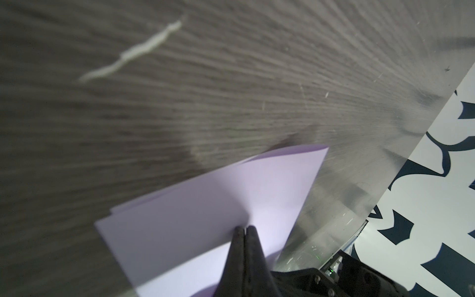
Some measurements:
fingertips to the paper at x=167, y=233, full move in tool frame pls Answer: 2.8 cm to the left, 3.0 cm up and 1.9 cm back, gripper frame.
